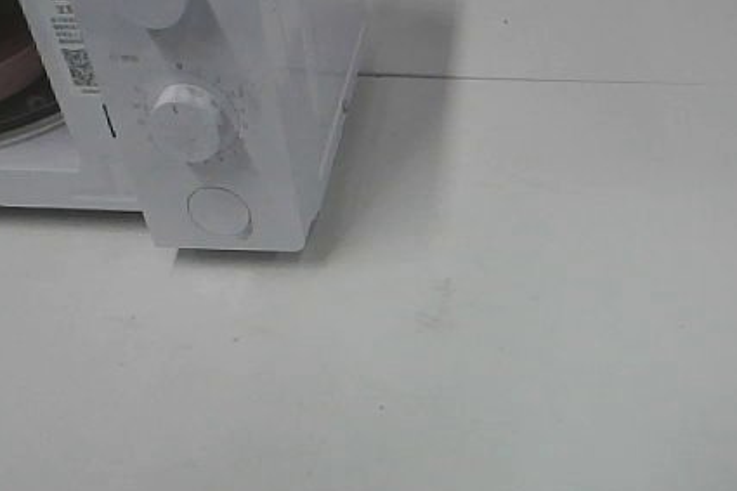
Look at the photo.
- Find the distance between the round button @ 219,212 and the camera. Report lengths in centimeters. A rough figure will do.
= 51
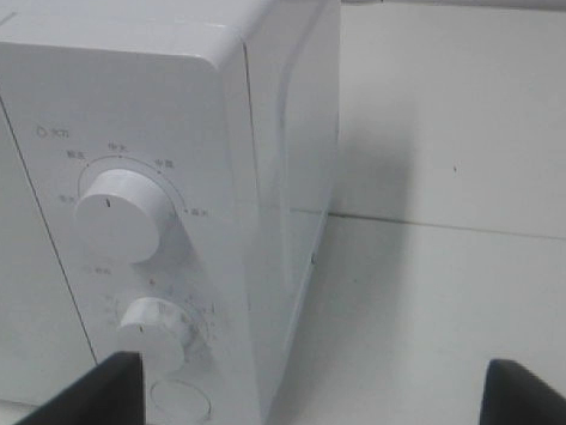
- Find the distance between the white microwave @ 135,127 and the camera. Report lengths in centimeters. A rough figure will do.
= 24
